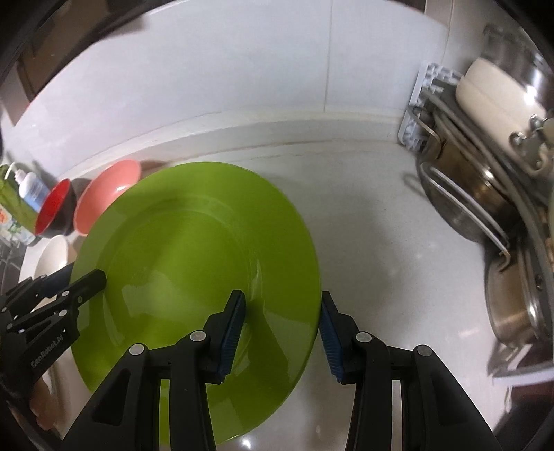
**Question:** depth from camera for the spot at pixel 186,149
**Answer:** about 28.3 centimetres

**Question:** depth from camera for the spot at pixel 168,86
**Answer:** about 20.0 centimetres

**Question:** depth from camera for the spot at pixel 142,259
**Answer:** about 14.9 centimetres

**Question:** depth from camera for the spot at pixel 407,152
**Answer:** about 29.6 centimetres

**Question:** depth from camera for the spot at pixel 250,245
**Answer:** about 13.3 centimetres

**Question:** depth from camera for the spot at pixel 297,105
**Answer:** about 26.0 centimetres

